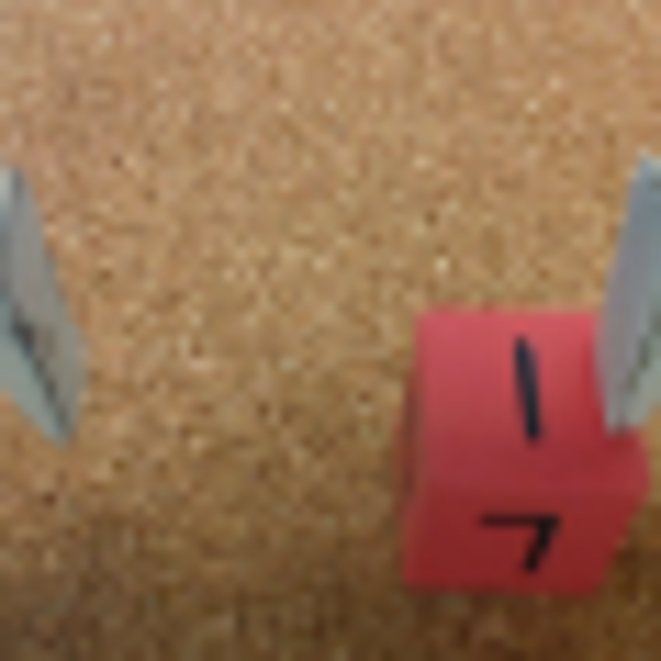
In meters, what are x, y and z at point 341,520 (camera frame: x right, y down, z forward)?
(0.002, 0.035, 0.214)

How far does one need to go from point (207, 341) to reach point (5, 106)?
91 millimetres

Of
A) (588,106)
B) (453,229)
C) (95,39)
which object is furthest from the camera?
(95,39)

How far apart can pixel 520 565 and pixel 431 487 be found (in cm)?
3.1

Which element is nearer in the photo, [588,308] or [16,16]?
[588,308]

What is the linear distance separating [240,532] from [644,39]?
6.58 inches

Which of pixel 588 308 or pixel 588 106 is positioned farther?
pixel 588 106

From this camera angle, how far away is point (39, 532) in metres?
0.215

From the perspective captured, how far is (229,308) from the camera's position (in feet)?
0.812

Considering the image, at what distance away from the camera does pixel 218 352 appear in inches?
9.44

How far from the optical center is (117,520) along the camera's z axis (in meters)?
0.216

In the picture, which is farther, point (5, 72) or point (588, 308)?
point (5, 72)

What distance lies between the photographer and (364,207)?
0.866ft

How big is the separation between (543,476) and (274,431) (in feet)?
0.228

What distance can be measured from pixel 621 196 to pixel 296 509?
106 mm

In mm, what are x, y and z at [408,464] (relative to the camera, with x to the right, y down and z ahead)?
(13, 22, 192)

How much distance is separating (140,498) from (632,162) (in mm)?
135

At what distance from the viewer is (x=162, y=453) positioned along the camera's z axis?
225mm

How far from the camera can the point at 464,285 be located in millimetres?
249

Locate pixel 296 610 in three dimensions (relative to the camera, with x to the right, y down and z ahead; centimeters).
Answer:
(-0.6, 4.9, 20.3)

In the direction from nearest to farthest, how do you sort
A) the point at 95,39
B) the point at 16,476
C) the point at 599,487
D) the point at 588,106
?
the point at 599,487, the point at 16,476, the point at 588,106, the point at 95,39

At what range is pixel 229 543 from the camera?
0.697ft

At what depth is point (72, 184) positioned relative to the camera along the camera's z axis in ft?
0.892
